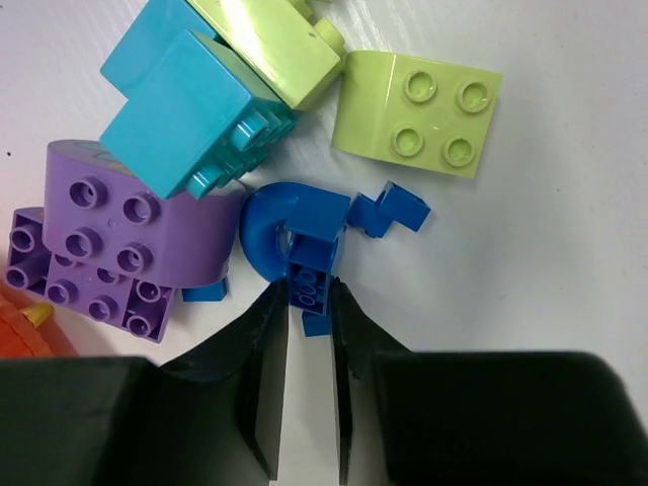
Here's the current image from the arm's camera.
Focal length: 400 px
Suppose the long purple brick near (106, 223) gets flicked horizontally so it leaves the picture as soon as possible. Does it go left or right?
Left
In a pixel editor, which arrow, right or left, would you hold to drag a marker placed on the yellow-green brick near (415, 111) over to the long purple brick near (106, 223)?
Left
